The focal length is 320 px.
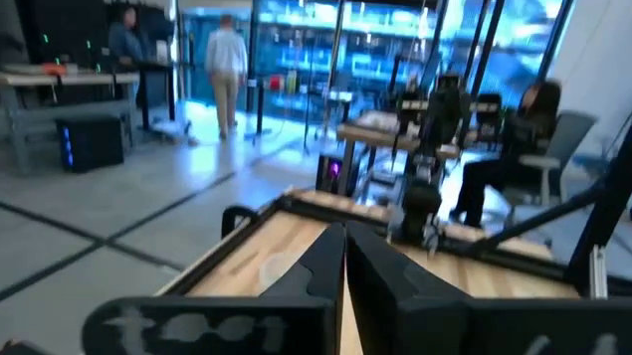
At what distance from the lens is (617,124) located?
12.091ft

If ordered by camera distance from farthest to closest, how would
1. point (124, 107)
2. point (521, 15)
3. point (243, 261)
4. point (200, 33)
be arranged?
point (200, 33) → point (521, 15) → point (124, 107) → point (243, 261)

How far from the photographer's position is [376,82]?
4.539 meters

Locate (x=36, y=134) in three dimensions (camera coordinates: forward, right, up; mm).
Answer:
(3009, -2623, 402)

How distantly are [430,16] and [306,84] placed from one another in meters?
1.874

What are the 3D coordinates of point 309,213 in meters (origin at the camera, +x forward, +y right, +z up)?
(0.873, -0.019, -0.097)

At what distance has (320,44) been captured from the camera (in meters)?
4.586

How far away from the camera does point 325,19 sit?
4489 mm

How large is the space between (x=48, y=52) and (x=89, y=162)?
1219 millimetres

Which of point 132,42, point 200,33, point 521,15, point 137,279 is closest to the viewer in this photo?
point 137,279

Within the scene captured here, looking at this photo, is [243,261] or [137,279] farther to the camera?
[137,279]

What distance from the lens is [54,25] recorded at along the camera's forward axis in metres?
3.164

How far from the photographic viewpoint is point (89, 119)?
290.6 cm

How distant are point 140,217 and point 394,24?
3853mm

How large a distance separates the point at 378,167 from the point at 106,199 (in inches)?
95.63

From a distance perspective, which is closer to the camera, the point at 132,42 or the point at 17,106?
the point at 17,106

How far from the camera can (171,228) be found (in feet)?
7.452

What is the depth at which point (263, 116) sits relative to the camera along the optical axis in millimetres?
5045

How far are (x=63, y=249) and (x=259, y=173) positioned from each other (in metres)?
1.865

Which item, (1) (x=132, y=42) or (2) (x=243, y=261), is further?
(1) (x=132, y=42)

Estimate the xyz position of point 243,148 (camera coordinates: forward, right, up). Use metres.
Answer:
(4.193, -0.942, 0.374)

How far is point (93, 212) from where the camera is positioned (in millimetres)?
2340

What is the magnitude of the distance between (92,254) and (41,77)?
1729mm
